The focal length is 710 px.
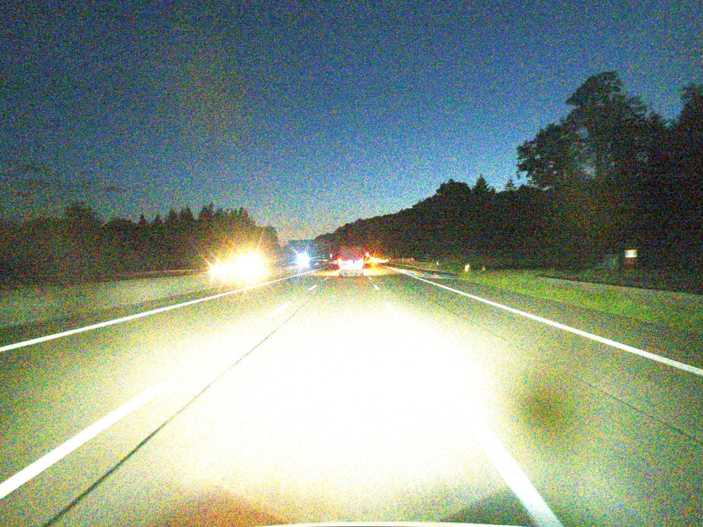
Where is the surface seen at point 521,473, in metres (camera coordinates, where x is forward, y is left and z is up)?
(5.32, -1.28, -1.50)

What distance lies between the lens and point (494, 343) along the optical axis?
1376 cm

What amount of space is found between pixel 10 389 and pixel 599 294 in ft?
68.4

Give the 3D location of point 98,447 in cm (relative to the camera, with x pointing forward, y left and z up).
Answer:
(591, 209, -146)

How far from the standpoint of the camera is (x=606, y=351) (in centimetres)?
1261

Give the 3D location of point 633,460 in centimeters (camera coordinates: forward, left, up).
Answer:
(564, -225, -150)

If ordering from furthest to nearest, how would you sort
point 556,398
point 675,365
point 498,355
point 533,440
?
point 498,355 → point 675,365 → point 556,398 → point 533,440

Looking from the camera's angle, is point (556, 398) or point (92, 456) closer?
point (92, 456)

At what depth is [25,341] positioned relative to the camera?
13573 mm

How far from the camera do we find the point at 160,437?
6270 millimetres

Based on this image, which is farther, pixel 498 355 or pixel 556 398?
pixel 498 355

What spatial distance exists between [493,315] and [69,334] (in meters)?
11.4

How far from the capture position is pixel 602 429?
6.74 m

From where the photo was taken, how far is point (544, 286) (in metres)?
30.2

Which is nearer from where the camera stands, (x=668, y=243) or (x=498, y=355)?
(x=498, y=355)

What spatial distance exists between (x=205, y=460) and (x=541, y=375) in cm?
572

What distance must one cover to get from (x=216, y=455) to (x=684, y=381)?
666 cm

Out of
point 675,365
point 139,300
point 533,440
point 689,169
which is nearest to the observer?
point 533,440

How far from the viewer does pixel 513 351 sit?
12.5m

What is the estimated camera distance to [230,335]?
1479cm

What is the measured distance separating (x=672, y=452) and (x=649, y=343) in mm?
8513

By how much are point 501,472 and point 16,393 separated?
592cm

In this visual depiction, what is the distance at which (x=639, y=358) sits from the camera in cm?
1171
